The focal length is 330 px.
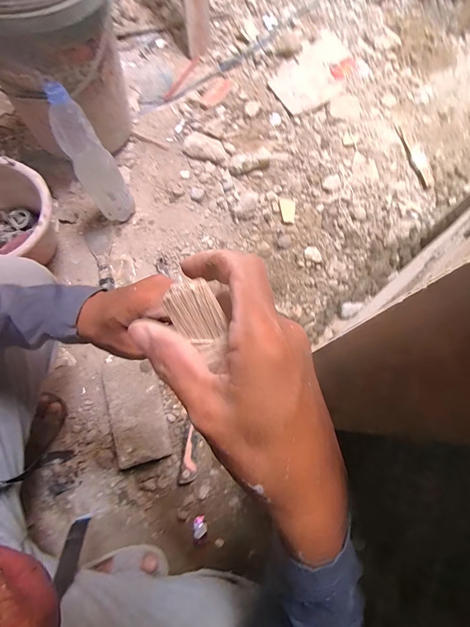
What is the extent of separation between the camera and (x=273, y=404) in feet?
0.50

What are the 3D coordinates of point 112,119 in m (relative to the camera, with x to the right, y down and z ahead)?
(-0.293, -0.462, 0.787)

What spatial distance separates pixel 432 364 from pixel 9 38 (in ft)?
2.71

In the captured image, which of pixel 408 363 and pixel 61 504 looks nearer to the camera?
pixel 408 363

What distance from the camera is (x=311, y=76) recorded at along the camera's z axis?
97.8 cm

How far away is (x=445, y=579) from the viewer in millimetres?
652

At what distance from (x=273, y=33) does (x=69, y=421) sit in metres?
1.26

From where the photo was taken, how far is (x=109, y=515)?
66.0 centimetres

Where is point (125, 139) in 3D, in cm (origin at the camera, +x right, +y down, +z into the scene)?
(-30.4, -48.4, 91.6)

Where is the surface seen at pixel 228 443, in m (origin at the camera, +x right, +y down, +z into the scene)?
(-0.003, 0.063, 0.161)

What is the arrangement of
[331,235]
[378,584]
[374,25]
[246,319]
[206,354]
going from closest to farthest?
1. [246,319]
2. [206,354]
3. [378,584]
4. [331,235]
5. [374,25]

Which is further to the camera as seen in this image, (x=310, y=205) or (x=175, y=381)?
(x=310, y=205)

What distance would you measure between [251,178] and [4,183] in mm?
588

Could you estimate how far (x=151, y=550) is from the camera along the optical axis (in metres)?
0.63

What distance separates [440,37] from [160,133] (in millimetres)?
989

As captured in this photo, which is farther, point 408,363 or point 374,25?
point 374,25

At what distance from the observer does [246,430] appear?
156mm

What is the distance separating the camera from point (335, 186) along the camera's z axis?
0.88m

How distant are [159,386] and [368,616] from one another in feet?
1.93

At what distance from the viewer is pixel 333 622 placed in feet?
0.64

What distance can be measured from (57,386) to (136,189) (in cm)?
53.7

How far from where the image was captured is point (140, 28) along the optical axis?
3.413 feet

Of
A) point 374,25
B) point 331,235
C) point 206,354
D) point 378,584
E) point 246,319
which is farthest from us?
point 374,25
